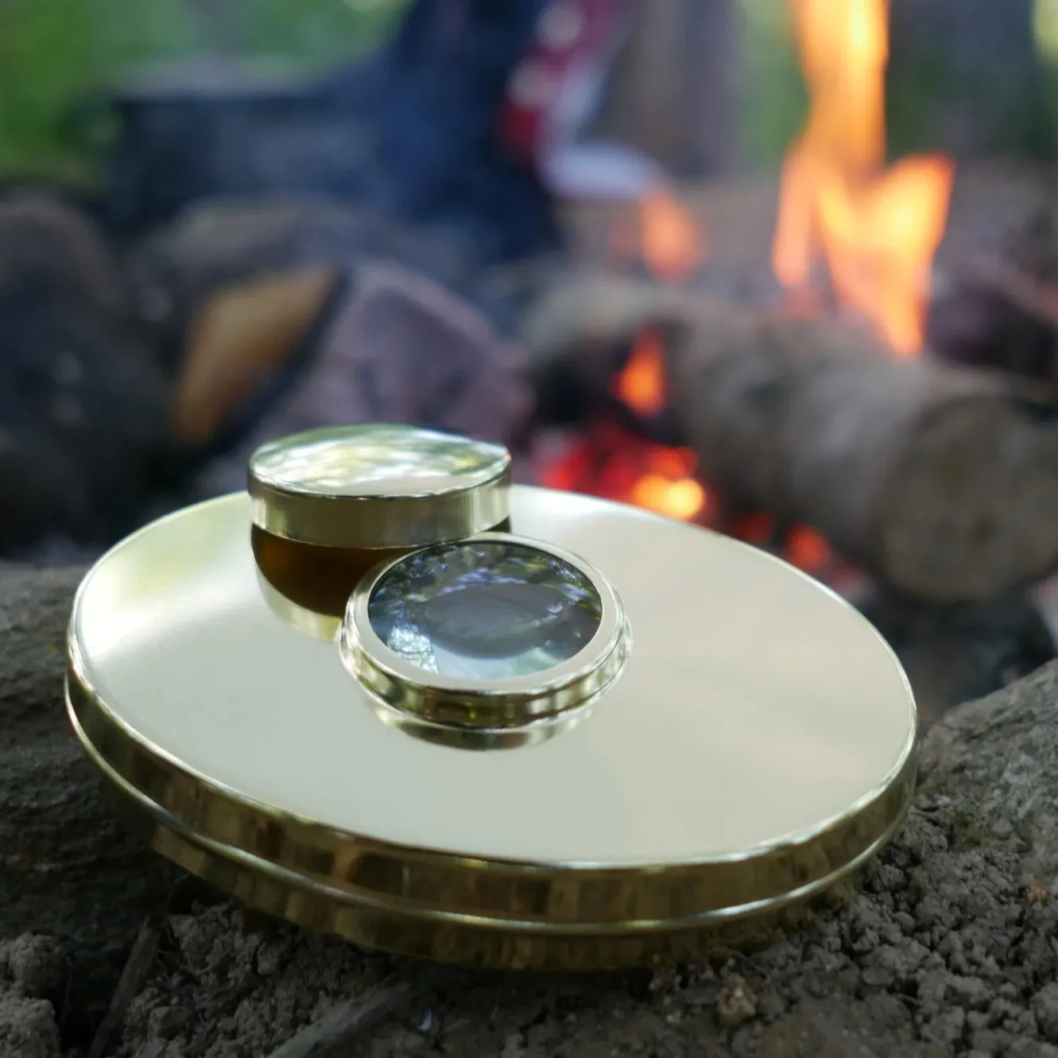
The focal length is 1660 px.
Hey, which is nearer the camera, the oval brass box at (517, 804) or the smaller brass lid? The oval brass box.
Estimate the true distance between the point at (571, 863) and the oval brass box at (517, 804). Write numbers in words. One centimetre.
Checking: how far is the glass lens at (485, 610) from my camera right now? Write numbers in words. Twenty-two centimetres.
Could you work out the distance between the circular glass lens in brass bezel at (486, 692) and the glass lens at (485, 610)? Write numbers in words. Two centimetres.
Please report the distance between the lens and the circular glass lens in brass bezel at (486, 692). Write numbers in words. Twenty centimetres.
What distance is the point at (125, 909) from the camera at? Write numbers in words. Twenty-three centimetres.
